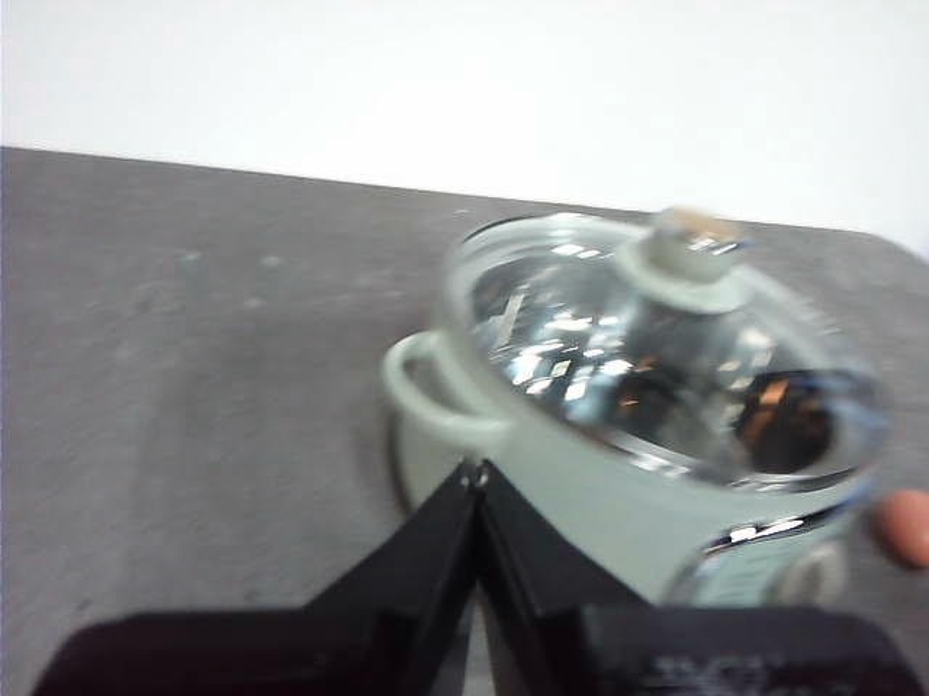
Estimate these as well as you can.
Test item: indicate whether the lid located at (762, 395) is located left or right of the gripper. right
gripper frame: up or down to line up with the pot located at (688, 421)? In the tool frame, the vertical direction toward the pot located at (688, 421) is down.
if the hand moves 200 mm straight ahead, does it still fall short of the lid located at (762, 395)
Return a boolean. True
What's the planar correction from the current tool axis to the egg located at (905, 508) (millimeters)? Move the gripper 290 mm right and 186 mm down.
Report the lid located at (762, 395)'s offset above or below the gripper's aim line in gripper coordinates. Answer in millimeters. Shift 96 mm down.
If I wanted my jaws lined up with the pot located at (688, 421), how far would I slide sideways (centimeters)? That's 14.0 cm right.
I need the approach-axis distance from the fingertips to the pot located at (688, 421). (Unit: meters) Still 0.274 m.
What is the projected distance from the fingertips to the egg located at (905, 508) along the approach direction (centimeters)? Still 26.6 cm.
